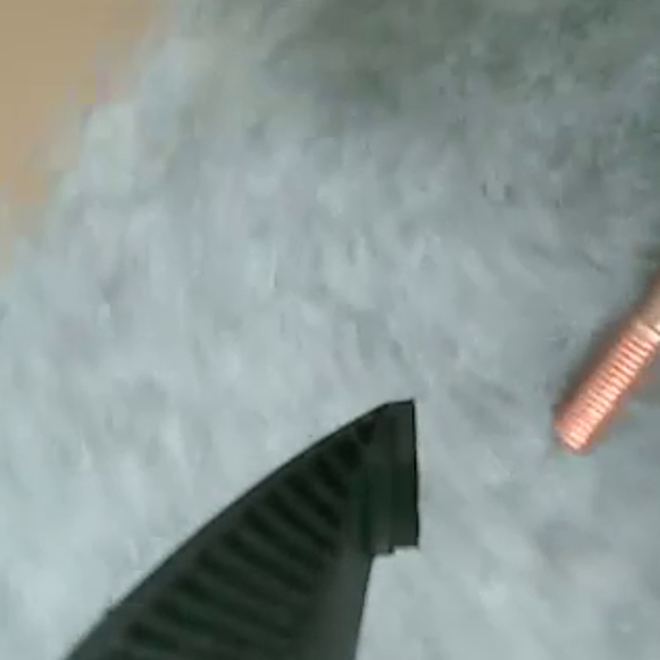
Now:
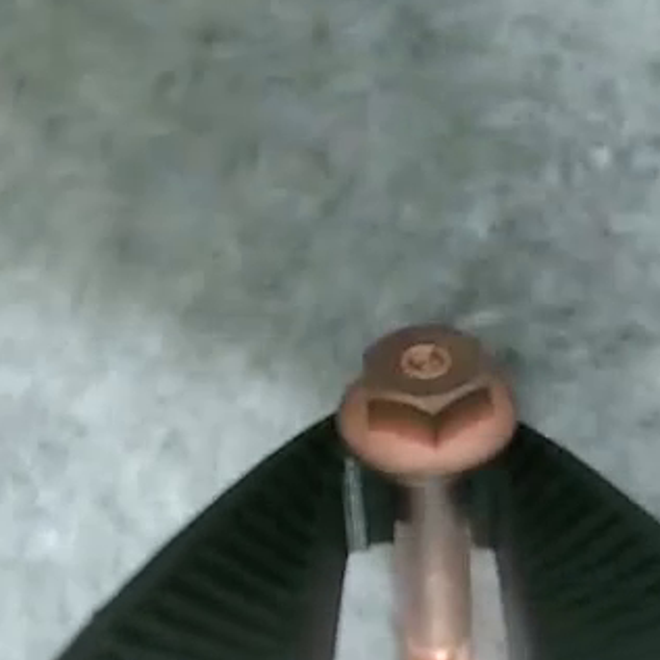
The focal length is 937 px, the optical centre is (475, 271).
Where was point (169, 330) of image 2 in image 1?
[486, 46]
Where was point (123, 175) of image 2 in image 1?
out of view
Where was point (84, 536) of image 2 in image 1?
[358, 196]
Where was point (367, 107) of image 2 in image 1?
out of view
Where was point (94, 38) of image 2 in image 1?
out of view
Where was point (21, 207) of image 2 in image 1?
out of view
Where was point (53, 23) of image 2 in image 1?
out of view
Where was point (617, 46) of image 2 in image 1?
out of view
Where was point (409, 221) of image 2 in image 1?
out of view
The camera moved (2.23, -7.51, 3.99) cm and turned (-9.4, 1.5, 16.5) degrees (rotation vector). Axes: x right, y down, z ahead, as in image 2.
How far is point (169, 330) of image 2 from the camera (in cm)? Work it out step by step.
Match in image 1: (486, 46)
Lens distortion: small
Without the rotation = (486, 46) rotated by (9.4, -1.5, -16.5) degrees = (371, -113)
Shift in y = -113 − 330 = -443 px
Pixels from centre = -113 − 271 = -384 px
Depth = (focal length × move down − pixels from centre × move ahead) / shift = (937 × (-7.51) − (-384) × 3.99) / (-443) = (-7036.87 − (-1532.16)) / (-443) = -5504.71 / (-443) = 12.4 cm
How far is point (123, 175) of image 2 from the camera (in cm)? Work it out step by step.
Match in image 1: out of view, so can't triangulate
Depth by eye ≈ 11.7 cm
